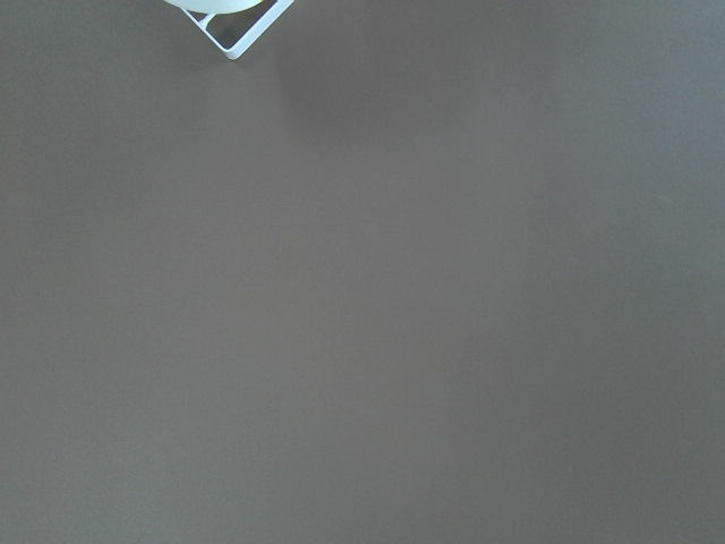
[INFO] the spot at column 18, row 421 z-depth: 36.5 centimetres.
[INFO] the spot at column 45, row 249 z-depth: 35.9 centimetres.
[INFO] the spot at column 283, row 86 z-depth: 35.0 centimetres.
[INFO] the spot at column 233, row 127 z-depth: 35.2 centimetres.
[INFO] the spot at column 454, row 462 z-depth: 35.9 centimetres.
